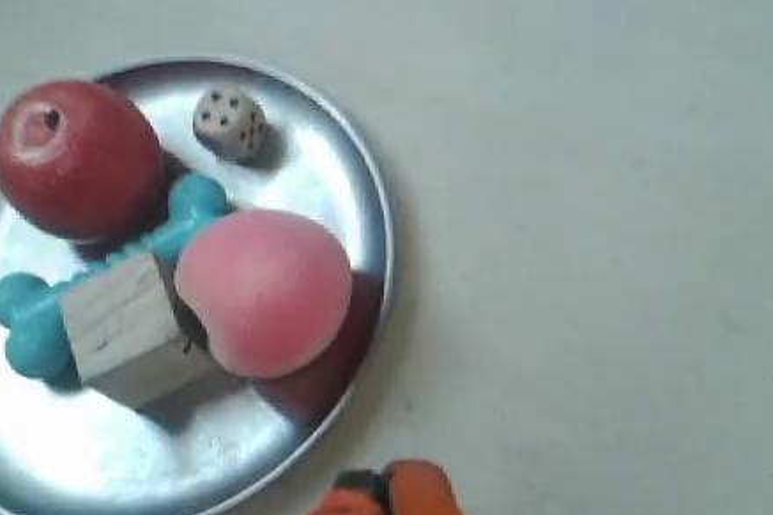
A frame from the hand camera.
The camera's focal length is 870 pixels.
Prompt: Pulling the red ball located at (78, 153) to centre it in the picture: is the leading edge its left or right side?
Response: Right

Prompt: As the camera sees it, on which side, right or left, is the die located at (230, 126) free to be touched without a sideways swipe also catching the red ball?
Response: Right

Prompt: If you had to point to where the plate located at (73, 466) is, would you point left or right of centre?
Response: Left

